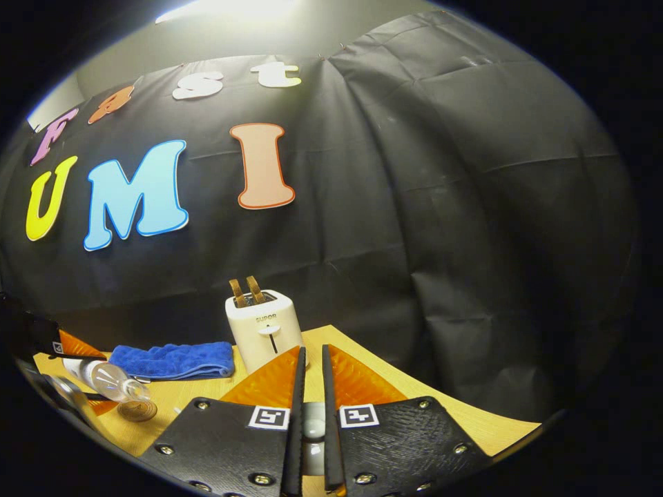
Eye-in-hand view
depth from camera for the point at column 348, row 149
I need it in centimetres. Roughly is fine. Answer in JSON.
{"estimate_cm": 64}

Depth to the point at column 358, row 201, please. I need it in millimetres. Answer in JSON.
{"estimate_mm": 611}

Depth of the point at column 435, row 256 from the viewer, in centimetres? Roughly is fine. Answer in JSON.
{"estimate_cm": 49}

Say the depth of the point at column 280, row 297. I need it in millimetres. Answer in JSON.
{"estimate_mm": 398}

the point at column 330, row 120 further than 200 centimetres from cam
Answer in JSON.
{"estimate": false}

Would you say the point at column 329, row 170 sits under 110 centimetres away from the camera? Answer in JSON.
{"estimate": true}

